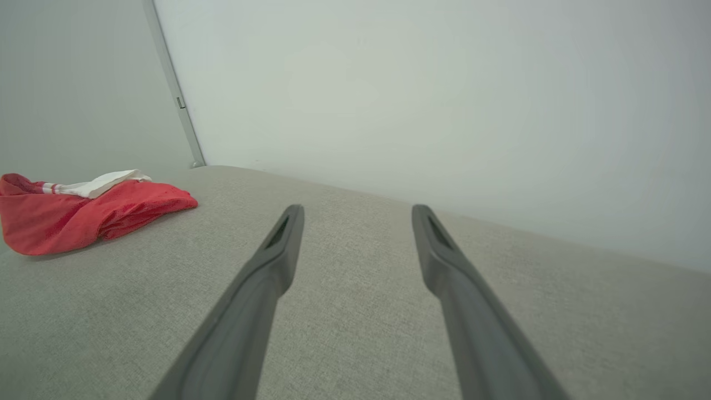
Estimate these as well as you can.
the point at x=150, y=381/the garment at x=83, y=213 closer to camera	The point at x=150, y=381.
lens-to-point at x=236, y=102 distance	78.4 cm.
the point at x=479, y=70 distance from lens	47.4 cm.
